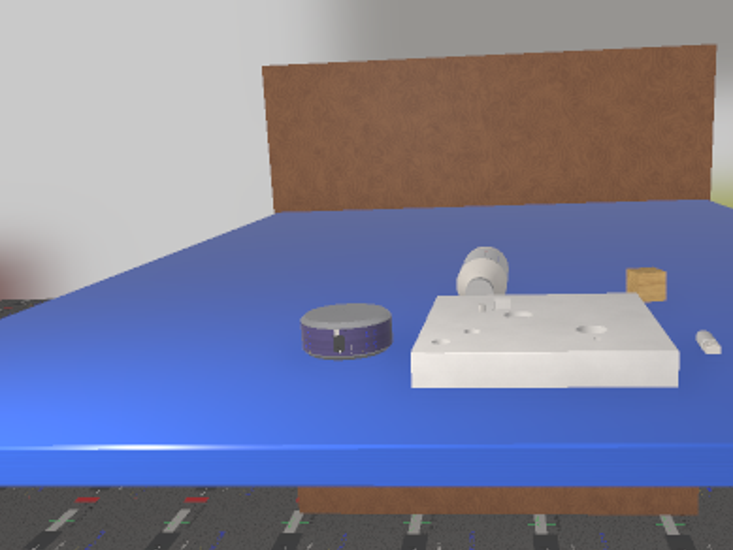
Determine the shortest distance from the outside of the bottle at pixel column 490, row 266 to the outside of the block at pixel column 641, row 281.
around 137 millimeters
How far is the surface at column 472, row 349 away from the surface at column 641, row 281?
around 331 millimeters
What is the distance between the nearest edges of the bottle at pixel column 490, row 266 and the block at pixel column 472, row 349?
around 12 millimeters
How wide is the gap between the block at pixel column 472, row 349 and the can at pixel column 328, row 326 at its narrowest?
around 34 millimeters
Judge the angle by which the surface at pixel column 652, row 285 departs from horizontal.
around 90°
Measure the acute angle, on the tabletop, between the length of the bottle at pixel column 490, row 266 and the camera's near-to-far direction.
around 12°
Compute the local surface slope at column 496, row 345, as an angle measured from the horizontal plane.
around 2°
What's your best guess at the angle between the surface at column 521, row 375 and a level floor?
around 90°
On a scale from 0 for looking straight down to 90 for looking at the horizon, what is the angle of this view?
around 80°
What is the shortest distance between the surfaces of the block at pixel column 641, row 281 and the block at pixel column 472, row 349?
around 80 millimeters
